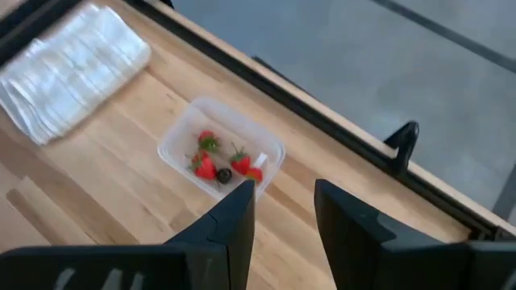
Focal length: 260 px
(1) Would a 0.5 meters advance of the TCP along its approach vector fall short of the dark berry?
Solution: No.
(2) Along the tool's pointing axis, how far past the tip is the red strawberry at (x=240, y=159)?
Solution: 0.301 meters.
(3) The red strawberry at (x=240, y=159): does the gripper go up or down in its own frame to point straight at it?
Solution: Down.
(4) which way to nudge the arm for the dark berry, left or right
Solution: Left.
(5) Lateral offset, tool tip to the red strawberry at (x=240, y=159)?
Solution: Left: 0.047 meters.
